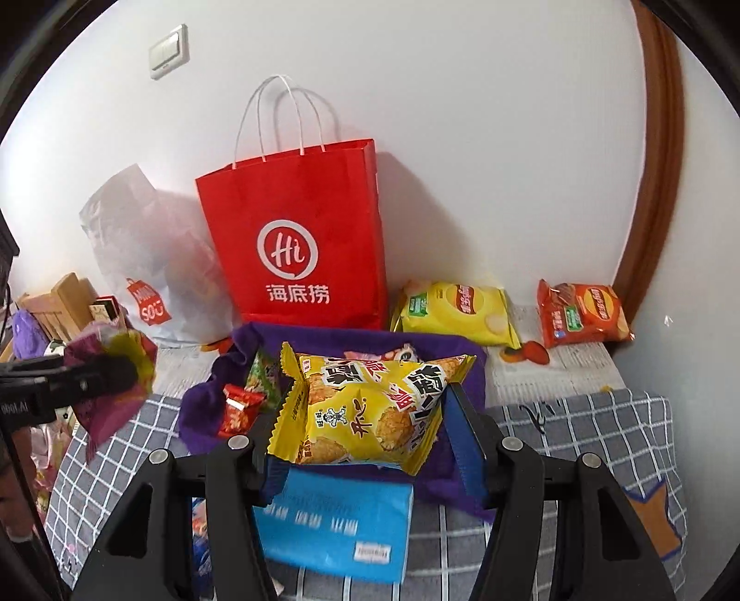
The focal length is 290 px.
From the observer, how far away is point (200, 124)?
31.0 cm

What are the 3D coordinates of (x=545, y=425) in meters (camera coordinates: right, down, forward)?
(0.199, 0.130, 0.275)

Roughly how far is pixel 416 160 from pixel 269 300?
0.288m

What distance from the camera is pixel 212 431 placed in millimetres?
285

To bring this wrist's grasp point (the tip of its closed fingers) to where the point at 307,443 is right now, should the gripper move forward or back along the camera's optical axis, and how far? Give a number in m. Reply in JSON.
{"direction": "back", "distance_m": 0.044}

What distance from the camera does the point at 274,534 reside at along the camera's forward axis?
0.536 feet

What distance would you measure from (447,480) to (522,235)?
1.208ft

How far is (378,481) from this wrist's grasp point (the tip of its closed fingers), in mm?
125

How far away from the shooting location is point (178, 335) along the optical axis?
0.404 meters

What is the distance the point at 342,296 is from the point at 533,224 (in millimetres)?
313

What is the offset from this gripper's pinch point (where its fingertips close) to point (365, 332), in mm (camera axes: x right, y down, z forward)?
(-15, -13, 256)

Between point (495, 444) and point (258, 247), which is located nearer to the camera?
point (495, 444)

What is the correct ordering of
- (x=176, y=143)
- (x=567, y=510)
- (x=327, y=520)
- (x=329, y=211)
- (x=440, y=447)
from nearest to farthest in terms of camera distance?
(x=567, y=510) → (x=327, y=520) → (x=440, y=447) → (x=329, y=211) → (x=176, y=143)

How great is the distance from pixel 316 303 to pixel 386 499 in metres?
0.265

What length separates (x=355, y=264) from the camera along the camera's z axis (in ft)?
1.101

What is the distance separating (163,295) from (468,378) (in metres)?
0.445

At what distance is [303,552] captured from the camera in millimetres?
154

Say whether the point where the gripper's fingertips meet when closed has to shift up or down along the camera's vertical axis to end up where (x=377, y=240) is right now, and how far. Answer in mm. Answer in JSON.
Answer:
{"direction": "up", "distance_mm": 127}

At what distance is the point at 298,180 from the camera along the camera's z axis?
27.7 cm

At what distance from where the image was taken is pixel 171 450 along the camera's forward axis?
267 mm

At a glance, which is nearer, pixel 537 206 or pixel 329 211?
pixel 329 211

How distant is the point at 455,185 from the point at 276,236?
0.835 ft

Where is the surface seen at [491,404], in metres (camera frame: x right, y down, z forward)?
(0.139, 0.108, 0.312)

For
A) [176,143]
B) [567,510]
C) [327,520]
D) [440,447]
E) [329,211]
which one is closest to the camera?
[567,510]

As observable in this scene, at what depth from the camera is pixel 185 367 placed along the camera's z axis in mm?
391

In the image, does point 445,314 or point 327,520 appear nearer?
point 327,520

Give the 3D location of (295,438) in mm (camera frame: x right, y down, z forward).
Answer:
(-26, 40, 83)
